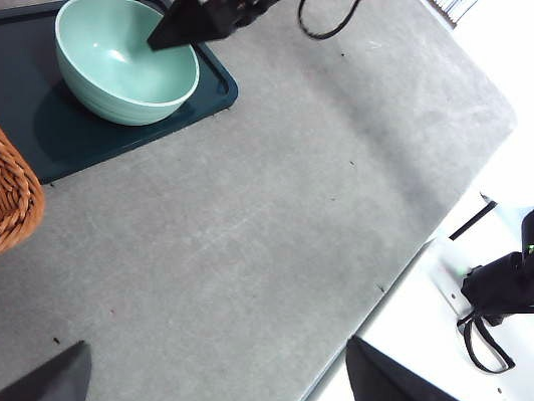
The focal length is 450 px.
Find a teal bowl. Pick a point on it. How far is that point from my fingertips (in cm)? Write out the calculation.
Where the fingertips would meet: pixel (223, 351), depth ≈ 12.3 cm
Teal bowl: pixel (130, 84), depth ≈ 43.1 cm
Forward = object depth - fingertip depth = 43.1 - 12.3 = 30.8 cm
Right of the fingertips ≈ -8.5 cm
Down from the fingertips ≈ -17.8 cm
Straight-line distance = √(forward² + right² + down²) = √(30.8² + (-8.5)² + (-17.8)²) = 36.6 cm
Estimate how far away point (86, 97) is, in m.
0.36
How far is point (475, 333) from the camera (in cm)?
50.3
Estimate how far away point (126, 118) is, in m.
0.38
